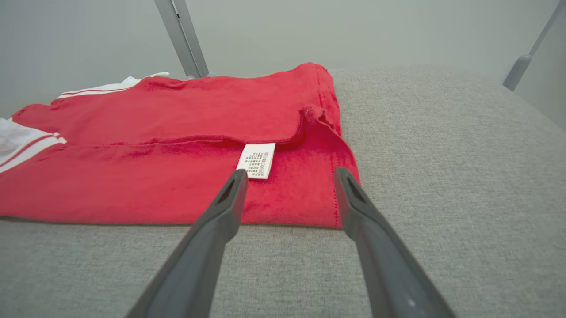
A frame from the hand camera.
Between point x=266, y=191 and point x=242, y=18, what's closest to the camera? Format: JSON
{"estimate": "point x=266, y=191"}
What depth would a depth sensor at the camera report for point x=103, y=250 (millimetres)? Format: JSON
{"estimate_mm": 149}
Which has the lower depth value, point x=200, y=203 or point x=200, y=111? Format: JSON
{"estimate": "point x=200, y=203"}
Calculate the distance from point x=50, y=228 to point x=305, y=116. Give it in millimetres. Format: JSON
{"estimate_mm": 218}
